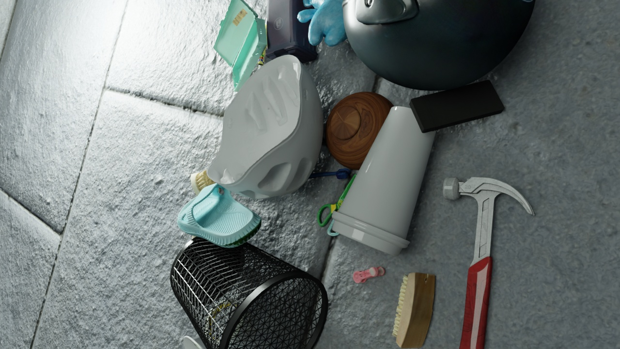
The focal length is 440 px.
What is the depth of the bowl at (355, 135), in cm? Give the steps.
Opposite edges: (377, 93), (339, 163)
Physical span across the line of sight ~ 14.3 cm
Span in the image = sqrt((377 - 339)**2 + (163 - 93)**2) = 80 px
Depth = focal length * physical span / span in the image = 440 * 14.3 / 80 = 78.7 cm
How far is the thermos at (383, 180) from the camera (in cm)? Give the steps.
Opposite edges: (409, 107), (339, 234)
Physical span across the line of sight ~ 23.4 cm
Span in the image = sqrt((409 - 339)**2 + (234 - 107)**2) = 145 px
Depth = focal length * physical span / span in the image = 440 * 23.4 / 145 = 71.0 cm
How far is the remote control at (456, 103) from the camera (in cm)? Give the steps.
Opposite edges: (414, 116), (498, 95)
Physical span across the line of sight ~ 13.3 cm
Span in the image = sqrt((498 - 414)**2 + (116 - 95)**2) = 87 px
Depth = focal length * physical span / span in the image = 440 * 13.3 / 87 = 67.3 cm
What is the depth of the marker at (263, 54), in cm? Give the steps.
Opposite edges: (266, 22), (259, 65)
Physical span across the line of sight ~ 10.0 cm
Span in the image = sqrt((266 - 259)**2 + (65 - 22)**2) = 44 px
Depth = focal length * physical span / span in the image = 440 * 10.0 / 44 = 100.0 cm
